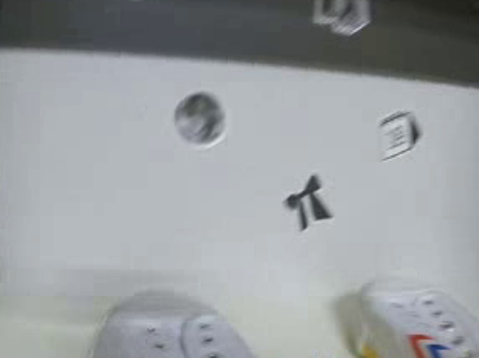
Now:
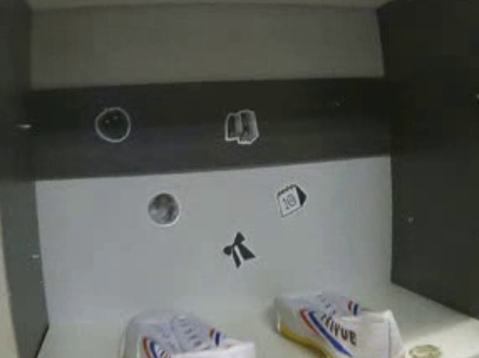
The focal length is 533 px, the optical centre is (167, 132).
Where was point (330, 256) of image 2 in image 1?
[438, 229]
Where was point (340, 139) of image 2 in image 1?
[476, 57]
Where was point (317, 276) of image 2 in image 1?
[417, 257]
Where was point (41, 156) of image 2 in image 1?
[10, 6]
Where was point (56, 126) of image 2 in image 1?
out of view
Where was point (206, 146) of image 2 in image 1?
[282, 26]
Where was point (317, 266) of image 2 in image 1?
[420, 241]
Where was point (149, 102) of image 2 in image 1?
out of view
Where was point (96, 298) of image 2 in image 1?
[74, 248]
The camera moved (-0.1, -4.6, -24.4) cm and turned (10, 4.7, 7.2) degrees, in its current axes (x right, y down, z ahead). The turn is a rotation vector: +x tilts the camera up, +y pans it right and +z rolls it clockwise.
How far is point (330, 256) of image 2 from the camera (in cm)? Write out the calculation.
Same point in image 1: (438, 229)
Lens distortion: too large to triangulate
Depth ≈ 67.6 cm
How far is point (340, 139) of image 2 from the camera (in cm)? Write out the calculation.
Same point in image 1: (476, 57)
Lens distortion: too large to triangulate
Depth ≈ 67.3 cm
